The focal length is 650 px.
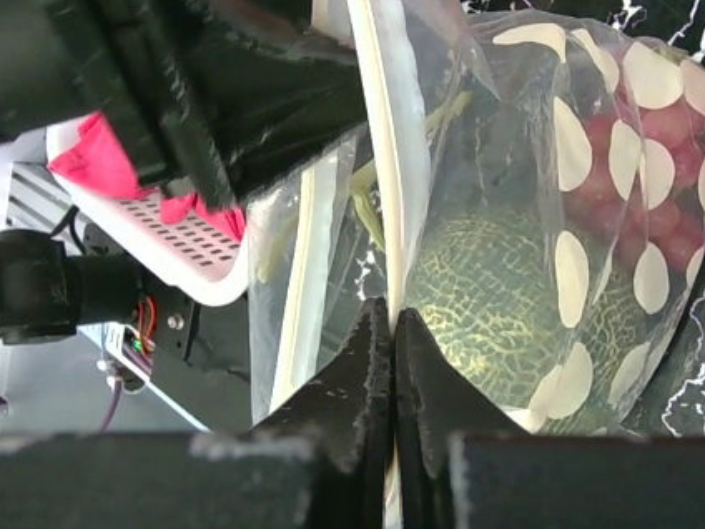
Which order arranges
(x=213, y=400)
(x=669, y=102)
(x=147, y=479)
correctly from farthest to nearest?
(x=213, y=400) > (x=669, y=102) > (x=147, y=479)

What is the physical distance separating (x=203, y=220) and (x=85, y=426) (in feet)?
1.243

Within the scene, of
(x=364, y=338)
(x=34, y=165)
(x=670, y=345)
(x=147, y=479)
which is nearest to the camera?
(x=147, y=479)

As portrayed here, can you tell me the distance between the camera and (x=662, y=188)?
0.272m

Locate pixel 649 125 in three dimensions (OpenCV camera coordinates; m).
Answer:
(0.126, -0.059, 0.264)

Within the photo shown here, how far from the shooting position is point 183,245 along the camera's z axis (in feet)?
1.415

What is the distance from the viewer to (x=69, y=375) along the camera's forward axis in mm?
739

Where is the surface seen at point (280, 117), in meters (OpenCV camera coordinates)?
(-0.023, -0.047, 0.206)

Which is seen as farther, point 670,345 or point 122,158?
point 122,158

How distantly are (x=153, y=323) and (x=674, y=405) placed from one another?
45.1cm

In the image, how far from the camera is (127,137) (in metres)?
0.189

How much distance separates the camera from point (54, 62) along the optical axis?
176mm

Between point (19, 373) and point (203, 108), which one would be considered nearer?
point (203, 108)

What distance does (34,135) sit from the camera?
2.678 feet

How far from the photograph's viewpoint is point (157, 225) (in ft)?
1.472

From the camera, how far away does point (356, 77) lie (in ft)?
0.678

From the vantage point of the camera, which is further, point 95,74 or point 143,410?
point 143,410

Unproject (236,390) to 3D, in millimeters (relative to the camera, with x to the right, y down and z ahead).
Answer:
(-92, 100, 538)

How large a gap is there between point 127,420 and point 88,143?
0.953 ft

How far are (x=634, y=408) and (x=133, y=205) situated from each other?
1.148 feet

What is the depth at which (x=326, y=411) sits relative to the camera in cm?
8.6

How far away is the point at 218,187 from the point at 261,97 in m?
0.030

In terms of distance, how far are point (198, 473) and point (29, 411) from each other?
0.875m
